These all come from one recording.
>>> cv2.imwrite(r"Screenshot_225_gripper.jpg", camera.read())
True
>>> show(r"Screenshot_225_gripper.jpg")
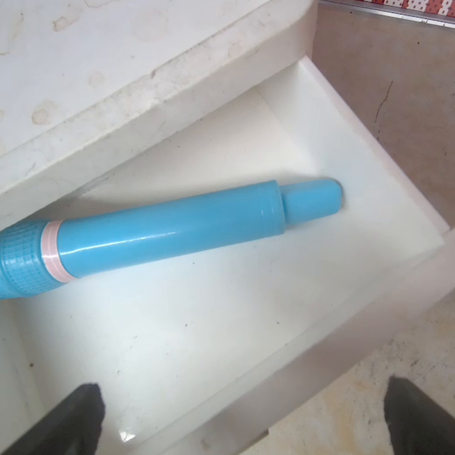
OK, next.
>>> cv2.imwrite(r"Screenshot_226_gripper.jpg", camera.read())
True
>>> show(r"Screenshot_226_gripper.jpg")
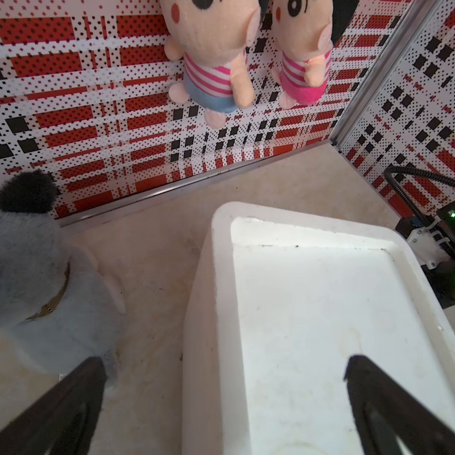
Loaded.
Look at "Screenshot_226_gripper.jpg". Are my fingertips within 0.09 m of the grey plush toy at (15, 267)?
No.
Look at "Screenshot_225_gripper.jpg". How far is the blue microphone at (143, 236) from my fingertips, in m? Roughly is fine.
It's 0.11 m.
